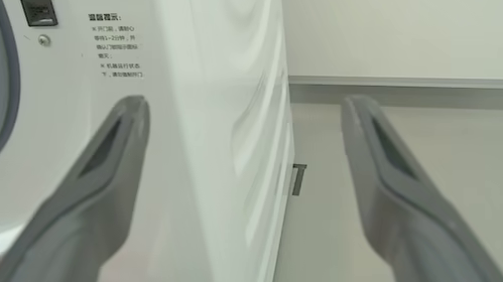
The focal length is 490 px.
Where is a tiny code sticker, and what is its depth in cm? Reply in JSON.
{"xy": [117, 42], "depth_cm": 30.8}
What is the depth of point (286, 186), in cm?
79.7
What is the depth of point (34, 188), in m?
0.420
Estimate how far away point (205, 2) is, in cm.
37.4
